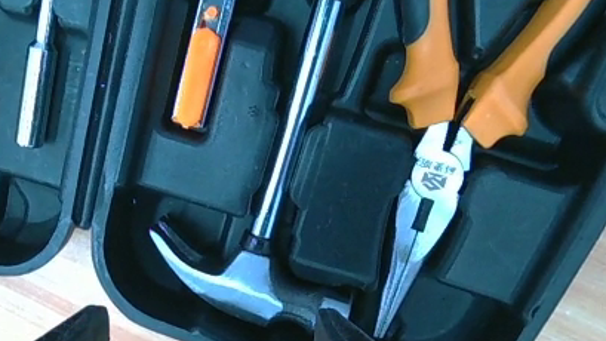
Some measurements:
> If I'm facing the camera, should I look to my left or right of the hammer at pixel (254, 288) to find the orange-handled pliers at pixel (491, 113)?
left
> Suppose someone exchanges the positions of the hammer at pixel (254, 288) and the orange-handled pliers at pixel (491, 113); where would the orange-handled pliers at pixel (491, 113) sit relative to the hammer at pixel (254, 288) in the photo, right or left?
left
